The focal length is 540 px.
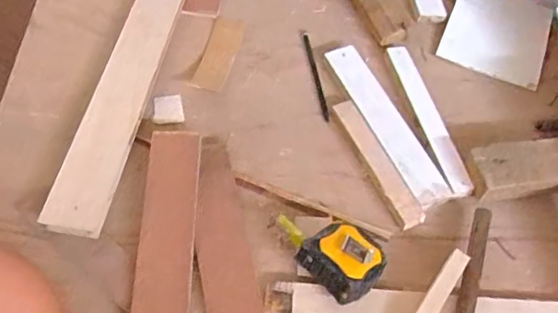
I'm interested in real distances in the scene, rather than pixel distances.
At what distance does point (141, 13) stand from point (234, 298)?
18.16 inches

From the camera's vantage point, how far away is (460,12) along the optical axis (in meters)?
0.850

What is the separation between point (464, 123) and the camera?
0.759 m

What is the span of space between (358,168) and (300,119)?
102mm

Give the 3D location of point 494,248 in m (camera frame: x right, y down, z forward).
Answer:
(0.260, 0.110, 0.654)

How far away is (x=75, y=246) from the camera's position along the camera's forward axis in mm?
592

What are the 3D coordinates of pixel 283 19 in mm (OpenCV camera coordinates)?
(6, -206, 817)

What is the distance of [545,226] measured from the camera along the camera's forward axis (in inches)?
25.84

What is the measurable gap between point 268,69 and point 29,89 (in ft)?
1.063

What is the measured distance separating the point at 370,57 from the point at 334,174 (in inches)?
7.98

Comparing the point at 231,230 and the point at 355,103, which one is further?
the point at 355,103

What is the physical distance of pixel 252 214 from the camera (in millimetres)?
644

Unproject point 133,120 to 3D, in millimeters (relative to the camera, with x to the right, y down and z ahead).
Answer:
(-184, -46, 684)

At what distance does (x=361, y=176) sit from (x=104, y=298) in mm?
335

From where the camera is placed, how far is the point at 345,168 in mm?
693

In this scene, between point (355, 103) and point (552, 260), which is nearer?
point (552, 260)

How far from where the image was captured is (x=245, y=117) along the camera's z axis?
711 mm

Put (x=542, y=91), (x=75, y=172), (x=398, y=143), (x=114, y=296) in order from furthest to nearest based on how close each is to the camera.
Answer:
(x=542, y=91), (x=398, y=143), (x=75, y=172), (x=114, y=296)

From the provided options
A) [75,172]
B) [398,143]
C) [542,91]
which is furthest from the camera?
[542,91]

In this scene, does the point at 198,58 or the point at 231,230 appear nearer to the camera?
the point at 231,230

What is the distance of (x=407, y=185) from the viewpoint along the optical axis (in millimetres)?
674

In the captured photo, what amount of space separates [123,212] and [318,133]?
265mm

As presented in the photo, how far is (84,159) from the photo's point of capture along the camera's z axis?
652 mm
